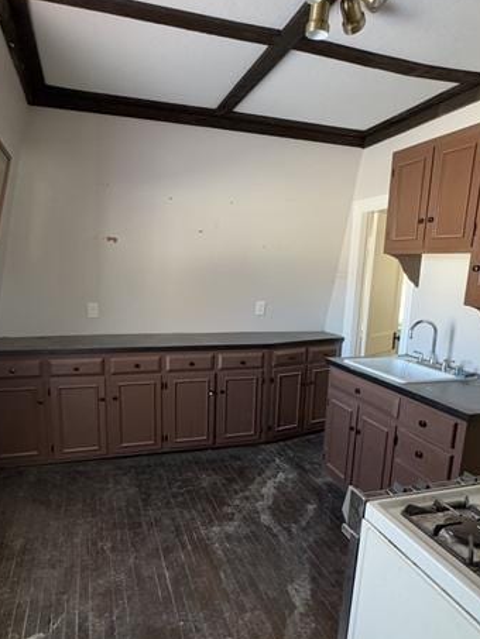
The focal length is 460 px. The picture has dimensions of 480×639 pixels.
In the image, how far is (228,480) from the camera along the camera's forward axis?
3.07 meters

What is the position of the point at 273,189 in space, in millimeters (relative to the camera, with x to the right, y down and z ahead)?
(259, -1019, 3840)

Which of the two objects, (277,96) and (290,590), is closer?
(290,590)

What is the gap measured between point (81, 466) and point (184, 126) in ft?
8.47

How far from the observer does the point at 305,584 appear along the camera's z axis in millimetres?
2057

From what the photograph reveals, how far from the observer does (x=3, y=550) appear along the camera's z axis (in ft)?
7.15

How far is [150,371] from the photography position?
10.8 feet

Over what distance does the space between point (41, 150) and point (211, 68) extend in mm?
1321

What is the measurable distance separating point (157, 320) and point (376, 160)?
7.10 ft

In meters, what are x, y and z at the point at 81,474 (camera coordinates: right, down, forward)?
(-1.10, 1.09, 3.04)

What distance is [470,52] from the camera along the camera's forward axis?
244 centimetres

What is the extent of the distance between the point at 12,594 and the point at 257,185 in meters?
3.17

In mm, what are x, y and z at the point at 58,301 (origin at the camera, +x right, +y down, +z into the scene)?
(-1374, -115, 3442)

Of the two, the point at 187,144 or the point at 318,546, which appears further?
the point at 187,144

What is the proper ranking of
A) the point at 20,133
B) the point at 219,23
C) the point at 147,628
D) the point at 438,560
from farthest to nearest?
the point at 20,133 > the point at 219,23 > the point at 147,628 > the point at 438,560

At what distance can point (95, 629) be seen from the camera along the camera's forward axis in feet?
5.65

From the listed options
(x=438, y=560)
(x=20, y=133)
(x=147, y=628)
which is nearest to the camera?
(x=438, y=560)

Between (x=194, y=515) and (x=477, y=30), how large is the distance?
2826 millimetres

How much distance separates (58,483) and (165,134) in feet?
8.43

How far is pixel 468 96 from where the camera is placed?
9.52 feet

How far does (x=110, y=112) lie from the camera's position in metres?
3.30

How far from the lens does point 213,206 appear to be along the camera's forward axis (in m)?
3.72

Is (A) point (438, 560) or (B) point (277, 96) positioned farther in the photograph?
(B) point (277, 96)
